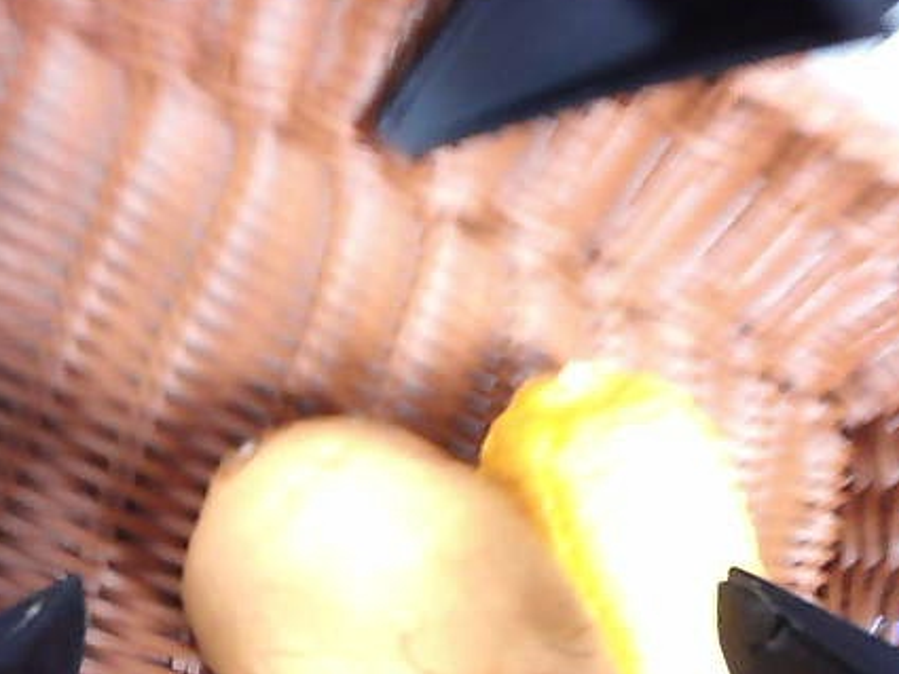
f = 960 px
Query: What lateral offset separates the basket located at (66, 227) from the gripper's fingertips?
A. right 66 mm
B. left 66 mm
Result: B
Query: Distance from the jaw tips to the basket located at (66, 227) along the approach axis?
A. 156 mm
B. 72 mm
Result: B
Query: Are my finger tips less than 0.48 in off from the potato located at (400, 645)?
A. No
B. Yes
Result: A
